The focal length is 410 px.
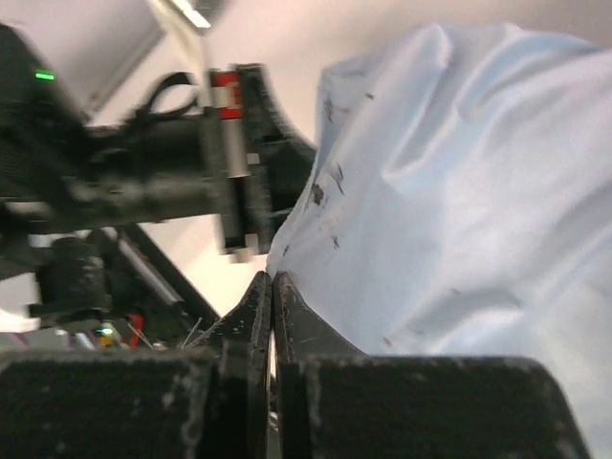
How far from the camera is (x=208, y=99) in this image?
186 mm

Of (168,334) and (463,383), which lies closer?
(463,383)

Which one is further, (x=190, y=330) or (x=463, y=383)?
(x=190, y=330)

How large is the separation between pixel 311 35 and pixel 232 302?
345 millimetres

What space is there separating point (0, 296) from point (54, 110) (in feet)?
0.890

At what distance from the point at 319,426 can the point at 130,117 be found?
0.710ft

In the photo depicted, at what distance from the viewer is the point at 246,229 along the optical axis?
21.9cm

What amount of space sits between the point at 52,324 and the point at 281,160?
29.4 centimetres

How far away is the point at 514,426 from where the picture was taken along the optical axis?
3.2 centimetres

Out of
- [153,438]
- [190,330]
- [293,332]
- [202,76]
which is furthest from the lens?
[190,330]

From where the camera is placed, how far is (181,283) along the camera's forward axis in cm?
49.9

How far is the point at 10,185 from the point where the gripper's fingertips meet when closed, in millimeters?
121

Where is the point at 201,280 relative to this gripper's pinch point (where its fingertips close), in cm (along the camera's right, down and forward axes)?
(-11.6, 4.4, 34.5)

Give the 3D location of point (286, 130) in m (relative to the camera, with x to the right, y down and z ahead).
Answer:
(-0.011, -0.053, 0.219)

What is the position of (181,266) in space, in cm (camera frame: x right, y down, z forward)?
(-15.6, 4.6, 50.3)

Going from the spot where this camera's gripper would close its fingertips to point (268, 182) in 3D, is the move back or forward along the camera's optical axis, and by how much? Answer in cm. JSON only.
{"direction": "forward", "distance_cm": 7.5}

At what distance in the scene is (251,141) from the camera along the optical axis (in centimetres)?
20.1

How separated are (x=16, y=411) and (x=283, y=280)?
0.100 meters

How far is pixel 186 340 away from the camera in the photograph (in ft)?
1.576

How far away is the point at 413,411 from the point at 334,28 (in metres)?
0.550

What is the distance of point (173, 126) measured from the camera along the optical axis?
0.207 metres

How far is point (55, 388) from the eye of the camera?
0.031m

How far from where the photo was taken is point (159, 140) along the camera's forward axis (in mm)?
203

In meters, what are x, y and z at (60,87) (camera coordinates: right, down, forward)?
(-0.098, -0.057, 0.156)

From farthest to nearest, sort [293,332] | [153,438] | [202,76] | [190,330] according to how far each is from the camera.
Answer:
[190,330] > [202,76] > [293,332] > [153,438]

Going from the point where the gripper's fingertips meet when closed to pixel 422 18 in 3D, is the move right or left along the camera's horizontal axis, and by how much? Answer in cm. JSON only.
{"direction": "right", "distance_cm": 14.8}
